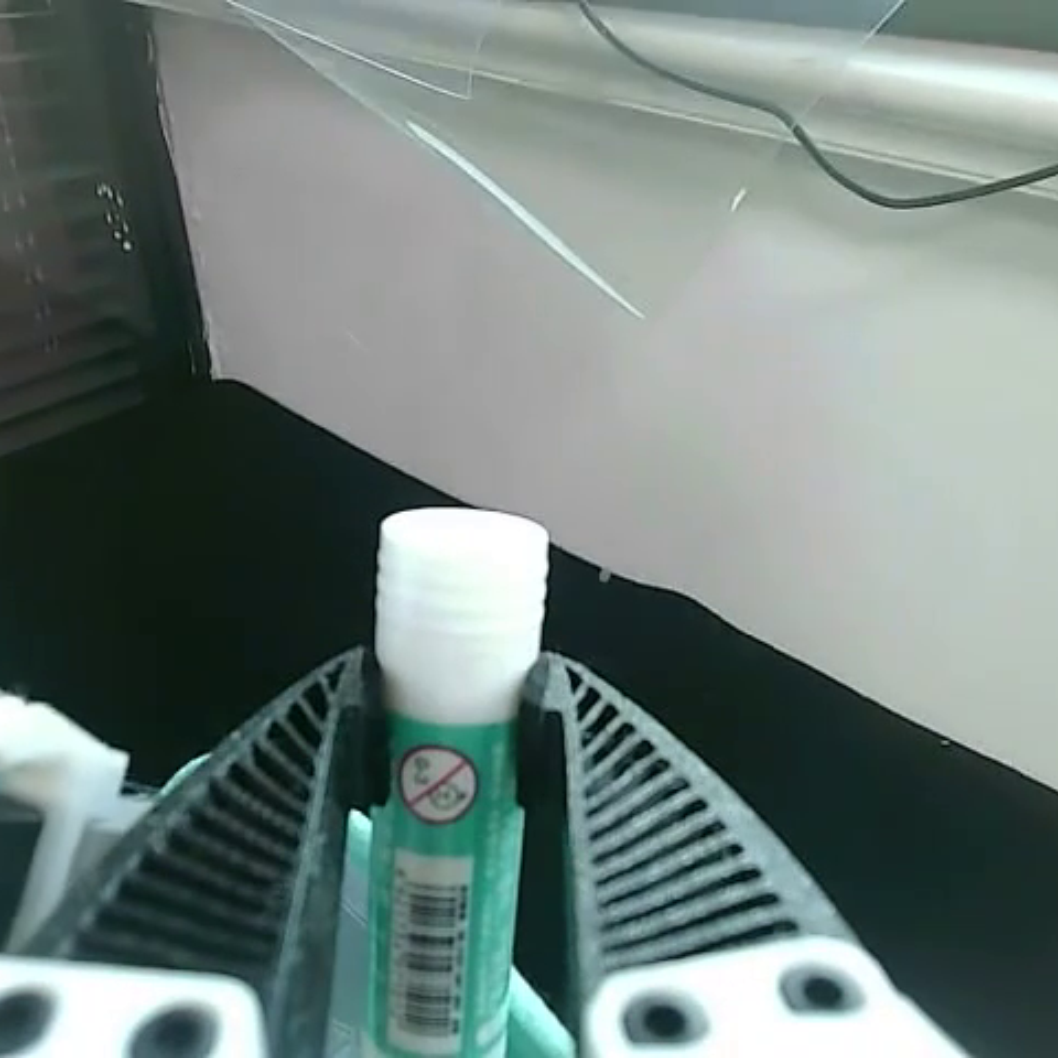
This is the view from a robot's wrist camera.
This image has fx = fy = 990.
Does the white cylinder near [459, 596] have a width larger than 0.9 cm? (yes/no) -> yes
